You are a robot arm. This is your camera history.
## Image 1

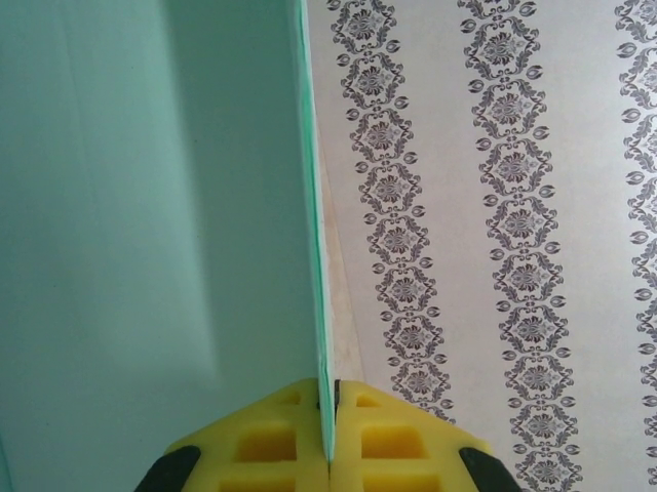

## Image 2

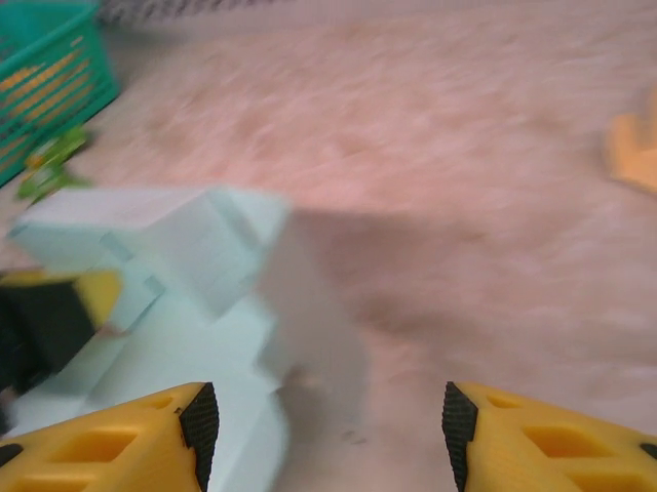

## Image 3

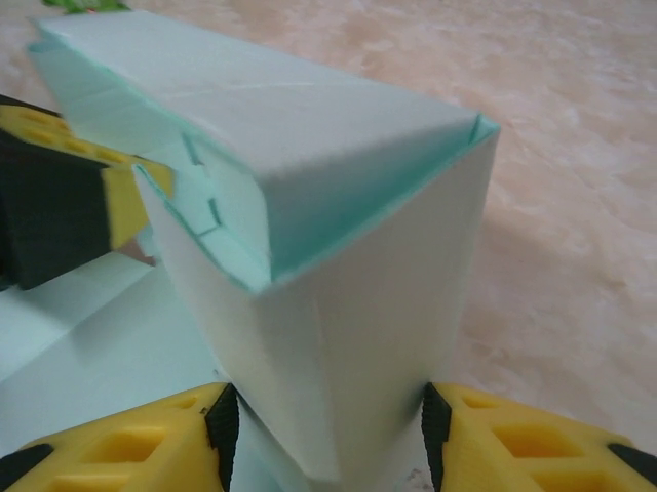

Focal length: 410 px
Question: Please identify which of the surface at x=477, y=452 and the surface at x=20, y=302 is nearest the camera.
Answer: surface at x=477, y=452

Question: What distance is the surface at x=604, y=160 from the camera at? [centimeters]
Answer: 27.2

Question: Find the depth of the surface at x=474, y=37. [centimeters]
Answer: 34.3

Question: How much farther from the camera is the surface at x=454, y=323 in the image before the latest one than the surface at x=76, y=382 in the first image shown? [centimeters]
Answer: 12.9

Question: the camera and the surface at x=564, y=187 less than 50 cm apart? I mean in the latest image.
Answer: yes

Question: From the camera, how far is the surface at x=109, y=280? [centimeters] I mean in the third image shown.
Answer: 20.2

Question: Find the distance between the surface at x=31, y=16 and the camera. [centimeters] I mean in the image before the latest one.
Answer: 58.0

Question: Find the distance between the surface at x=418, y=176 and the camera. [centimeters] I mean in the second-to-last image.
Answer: 32.5

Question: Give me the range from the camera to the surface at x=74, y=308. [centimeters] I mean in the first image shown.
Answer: 11.2

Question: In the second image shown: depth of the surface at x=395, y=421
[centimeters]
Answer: 21.8

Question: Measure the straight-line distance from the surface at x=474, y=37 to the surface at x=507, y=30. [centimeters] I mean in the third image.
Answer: 3.4

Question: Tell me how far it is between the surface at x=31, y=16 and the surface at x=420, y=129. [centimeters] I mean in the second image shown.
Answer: 60.3

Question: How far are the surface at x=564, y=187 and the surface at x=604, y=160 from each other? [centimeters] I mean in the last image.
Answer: 4.3

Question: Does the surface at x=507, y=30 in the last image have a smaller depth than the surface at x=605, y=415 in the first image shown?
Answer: yes

